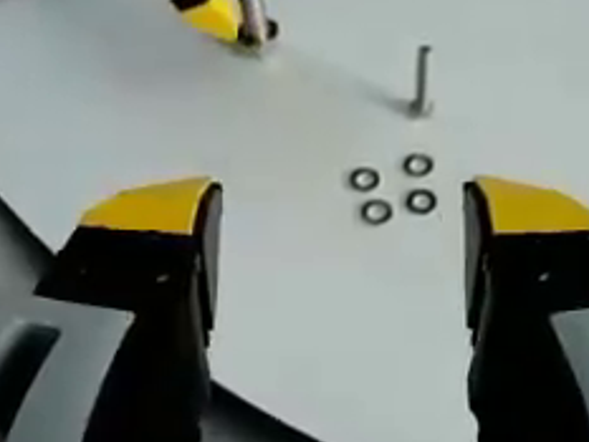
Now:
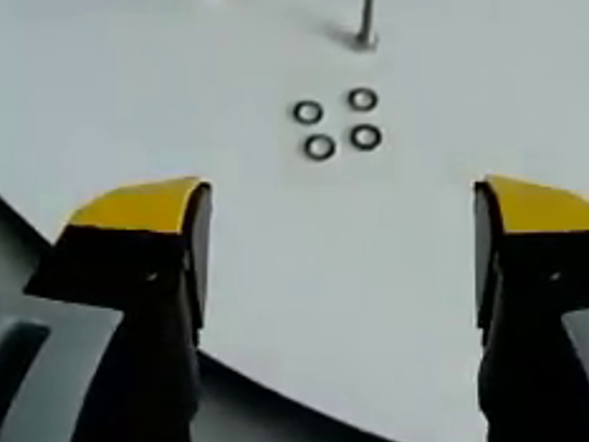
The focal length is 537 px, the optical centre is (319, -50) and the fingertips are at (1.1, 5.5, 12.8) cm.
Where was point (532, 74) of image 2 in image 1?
[583, 131]
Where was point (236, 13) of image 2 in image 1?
[292, 83]
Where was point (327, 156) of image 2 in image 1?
[383, 220]
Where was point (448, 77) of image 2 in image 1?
[501, 138]
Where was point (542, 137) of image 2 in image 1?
out of view
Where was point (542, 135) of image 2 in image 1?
out of view
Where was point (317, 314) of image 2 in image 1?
[368, 370]
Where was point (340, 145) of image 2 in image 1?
[396, 209]
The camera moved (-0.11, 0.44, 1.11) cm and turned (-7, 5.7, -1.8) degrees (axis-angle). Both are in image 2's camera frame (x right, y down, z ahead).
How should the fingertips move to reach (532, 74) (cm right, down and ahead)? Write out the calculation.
In image 1: (583, 131)
Lens distortion: too large to triangulate
Estimated depth ≈ 33.2 cm
Right of the camera ≈ 14.2 cm
Down from the camera ≈ 8.3 cm
Offset = (right, down, depth) − fingertips = (14.2, 8.3, 33.2) − (1.1, 5.5, 12.8) = (13.1, 2.8, 20.4) cm
Is that point where the fingertips would close? no
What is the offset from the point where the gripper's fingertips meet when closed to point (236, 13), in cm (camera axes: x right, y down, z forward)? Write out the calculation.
In image 1: (292, 83)
Lens distortion: small
With the camera's turn undone = (292, 83) rotated by (7, -5.7, 1.8) degrees = (236, 14)
Shift in y = 14 − 13 = 1 px, too small to triangulate
Estimated depth ≈ 37.5 cm
Right of the camera = (x − centre x) × depth / focal length = (236 − 319) × 37.5 / 537 = -5.8 cm
Down from the camera = (y − centre y) × depth / focal length = (13 − (-50)) × 37.5 / 537 = 4.4 cm
Offset = (right, down, depth) − fingertips = (-5.8, 4.4, 37.5) − (1.1, 5.5, 12.8) = (-6.9, -1.1, 24.7) cm
Is that point where the fingertips would close? no
